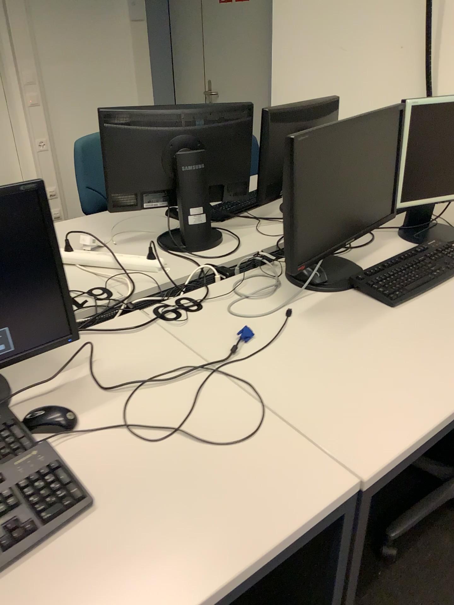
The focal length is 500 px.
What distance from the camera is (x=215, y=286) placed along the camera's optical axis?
61.7 inches

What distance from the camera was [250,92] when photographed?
3316 millimetres

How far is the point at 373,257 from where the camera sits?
1.69m

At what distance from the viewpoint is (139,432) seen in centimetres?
100

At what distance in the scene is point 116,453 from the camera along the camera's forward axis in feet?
3.14

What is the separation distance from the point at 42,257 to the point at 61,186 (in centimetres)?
322

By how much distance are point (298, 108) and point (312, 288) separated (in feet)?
2.96

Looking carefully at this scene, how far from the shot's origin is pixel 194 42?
3.70 meters

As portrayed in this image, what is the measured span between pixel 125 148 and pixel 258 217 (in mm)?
641

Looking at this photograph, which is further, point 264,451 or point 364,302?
point 364,302

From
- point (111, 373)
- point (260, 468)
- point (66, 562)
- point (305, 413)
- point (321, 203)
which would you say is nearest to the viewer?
point (66, 562)

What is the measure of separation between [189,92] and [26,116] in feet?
4.06

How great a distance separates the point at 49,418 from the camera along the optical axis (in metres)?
1.02

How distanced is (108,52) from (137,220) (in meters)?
2.54

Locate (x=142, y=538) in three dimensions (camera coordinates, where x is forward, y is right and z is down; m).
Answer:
(0.79, -0.13, 0.38)

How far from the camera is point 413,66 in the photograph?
7.32 ft

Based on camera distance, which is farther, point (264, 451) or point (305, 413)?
point (305, 413)

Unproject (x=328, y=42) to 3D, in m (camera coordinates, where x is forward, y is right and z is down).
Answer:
(2.54, 0.52, -1.28)

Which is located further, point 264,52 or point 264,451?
point 264,52

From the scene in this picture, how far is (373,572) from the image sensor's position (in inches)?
59.1

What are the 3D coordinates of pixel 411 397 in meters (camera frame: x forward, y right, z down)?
(1.08, 0.40, 0.22)

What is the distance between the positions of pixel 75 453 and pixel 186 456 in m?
0.21

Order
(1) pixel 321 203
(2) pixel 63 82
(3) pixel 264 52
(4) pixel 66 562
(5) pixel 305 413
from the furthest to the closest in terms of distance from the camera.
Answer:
1. (2) pixel 63 82
2. (3) pixel 264 52
3. (1) pixel 321 203
4. (5) pixel 305 413
5. (4) pixel 66 562
